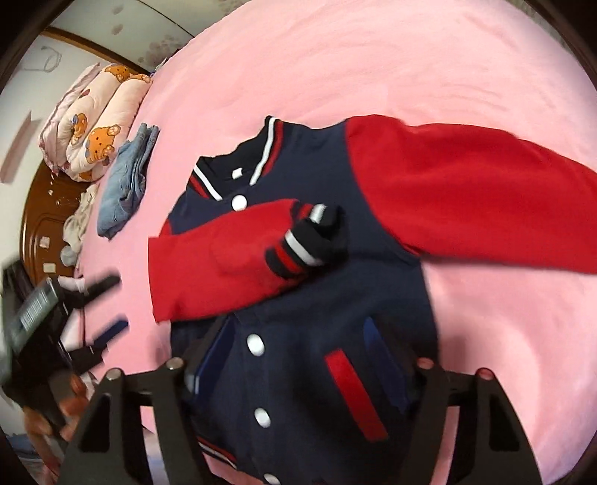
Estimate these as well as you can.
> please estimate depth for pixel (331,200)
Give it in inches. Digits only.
7.0
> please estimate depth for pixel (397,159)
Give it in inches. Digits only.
6.2
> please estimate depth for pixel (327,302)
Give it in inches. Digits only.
6.5
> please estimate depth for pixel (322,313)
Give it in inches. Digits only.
6.6
